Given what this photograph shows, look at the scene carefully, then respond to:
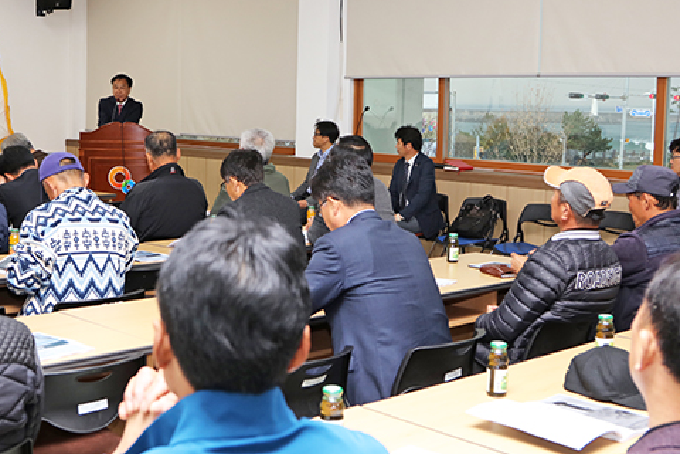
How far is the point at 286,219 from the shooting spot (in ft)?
15.7

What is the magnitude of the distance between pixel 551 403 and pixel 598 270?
1.02 metres

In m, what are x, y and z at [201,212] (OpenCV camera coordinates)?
(-0.88, -0.09, 5.68)

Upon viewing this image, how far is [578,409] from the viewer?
8.08ft

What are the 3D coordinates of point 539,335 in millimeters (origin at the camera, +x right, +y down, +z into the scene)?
(714, 391, 3373)

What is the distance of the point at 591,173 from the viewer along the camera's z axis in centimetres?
408

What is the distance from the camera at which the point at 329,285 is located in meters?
3.14

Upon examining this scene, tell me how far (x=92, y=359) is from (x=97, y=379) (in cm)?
26

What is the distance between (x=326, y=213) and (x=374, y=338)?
0.52 meters

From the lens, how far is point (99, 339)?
3157 mm

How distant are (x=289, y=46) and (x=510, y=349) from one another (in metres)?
5.92

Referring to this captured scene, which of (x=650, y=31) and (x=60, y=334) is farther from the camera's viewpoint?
(x=650, y=31)

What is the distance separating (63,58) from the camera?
11425mm

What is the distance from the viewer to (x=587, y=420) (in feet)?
7.68

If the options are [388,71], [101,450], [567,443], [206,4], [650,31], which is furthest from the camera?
[206,4]

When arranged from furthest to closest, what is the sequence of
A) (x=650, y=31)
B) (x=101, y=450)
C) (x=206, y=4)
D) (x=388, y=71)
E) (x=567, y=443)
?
(x=206, y=4)
(x=388, y=71)
(x=650, y=31)
(x=101, y=450)
(x=567, y=443)

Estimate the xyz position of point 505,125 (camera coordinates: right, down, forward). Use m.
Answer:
(1.35, -0.84, 7.60)

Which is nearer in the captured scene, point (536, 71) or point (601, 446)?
point (601, 446)

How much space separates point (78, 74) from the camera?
454 inches

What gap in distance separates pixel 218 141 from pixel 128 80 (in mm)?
1172

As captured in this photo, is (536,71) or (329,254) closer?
(329,254)

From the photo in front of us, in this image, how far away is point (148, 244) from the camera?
17.7 ft

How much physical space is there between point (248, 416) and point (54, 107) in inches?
432
